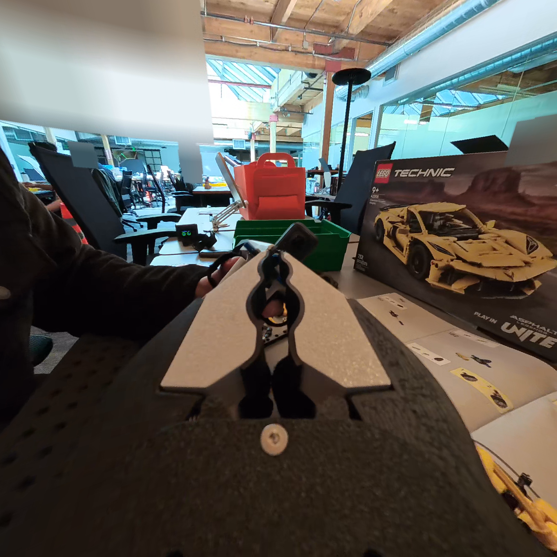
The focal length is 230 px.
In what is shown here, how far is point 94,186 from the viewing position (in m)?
1.113

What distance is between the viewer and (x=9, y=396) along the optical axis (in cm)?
23.3

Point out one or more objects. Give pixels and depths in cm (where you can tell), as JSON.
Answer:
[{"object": "open instruction booklet", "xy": [446, 358], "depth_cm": 30.1}, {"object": "green bin", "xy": [323, 239]}]

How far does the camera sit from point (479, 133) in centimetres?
354.1

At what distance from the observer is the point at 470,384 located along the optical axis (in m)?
0.254

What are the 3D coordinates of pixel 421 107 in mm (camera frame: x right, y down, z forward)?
(2799, -3344, 4569)

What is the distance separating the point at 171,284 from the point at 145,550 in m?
0.313

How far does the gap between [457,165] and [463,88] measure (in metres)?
5.416

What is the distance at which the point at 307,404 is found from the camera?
0.218 meters

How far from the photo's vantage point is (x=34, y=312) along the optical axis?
0.322 meters

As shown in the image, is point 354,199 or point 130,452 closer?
point 130,452

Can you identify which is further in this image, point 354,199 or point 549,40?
point 549,40

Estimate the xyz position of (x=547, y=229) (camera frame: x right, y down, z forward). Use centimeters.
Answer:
(34.8, -6.4, 30.2)

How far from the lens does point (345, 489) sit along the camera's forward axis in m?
0.043

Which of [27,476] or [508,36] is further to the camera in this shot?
[508,36]

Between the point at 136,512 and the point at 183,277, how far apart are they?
1.004 feet

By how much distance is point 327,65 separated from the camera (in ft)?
14.732

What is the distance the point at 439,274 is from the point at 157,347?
1.592 ft
